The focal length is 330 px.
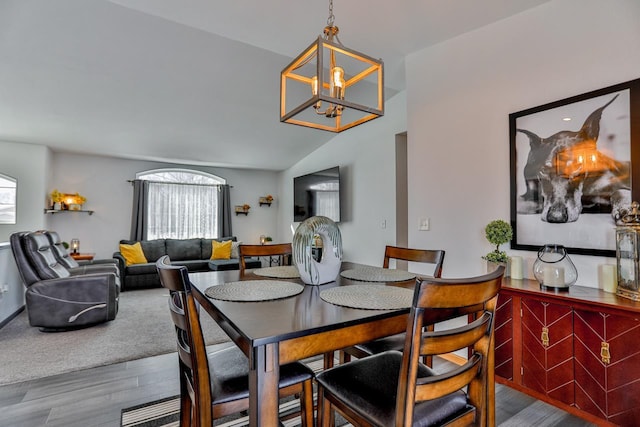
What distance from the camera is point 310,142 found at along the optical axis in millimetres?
5836

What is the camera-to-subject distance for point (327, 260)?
167cm

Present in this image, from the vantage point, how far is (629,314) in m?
1.54

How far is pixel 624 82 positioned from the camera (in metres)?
1.84

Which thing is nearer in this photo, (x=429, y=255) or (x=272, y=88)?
(x=429, y=255)

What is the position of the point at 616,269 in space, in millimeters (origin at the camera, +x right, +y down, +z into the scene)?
(1634, 309, 1794)

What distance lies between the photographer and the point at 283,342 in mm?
965

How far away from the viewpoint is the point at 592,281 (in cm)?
196

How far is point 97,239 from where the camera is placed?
5.86 metres

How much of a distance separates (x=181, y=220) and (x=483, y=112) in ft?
19.1

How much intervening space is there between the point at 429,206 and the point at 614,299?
1459 mm

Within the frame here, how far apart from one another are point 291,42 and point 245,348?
8.56 ft

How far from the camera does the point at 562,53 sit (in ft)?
6.91

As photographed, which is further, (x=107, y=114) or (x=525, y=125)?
(x=107, y=114)

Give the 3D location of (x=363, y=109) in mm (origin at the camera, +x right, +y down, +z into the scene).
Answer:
(228, -545, 1707)

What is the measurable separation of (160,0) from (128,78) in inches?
61.6

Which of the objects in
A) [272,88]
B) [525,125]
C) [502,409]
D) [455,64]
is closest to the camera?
[502,409]

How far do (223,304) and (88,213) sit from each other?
590cm

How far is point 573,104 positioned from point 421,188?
125 centimetres

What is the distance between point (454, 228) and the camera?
272cm

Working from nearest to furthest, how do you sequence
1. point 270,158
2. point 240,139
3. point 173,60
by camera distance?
point 173,60 → point 240,139 → point 270,158

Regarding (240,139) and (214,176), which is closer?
(240,139)

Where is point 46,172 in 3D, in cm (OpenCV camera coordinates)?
(-428, -64, 510)
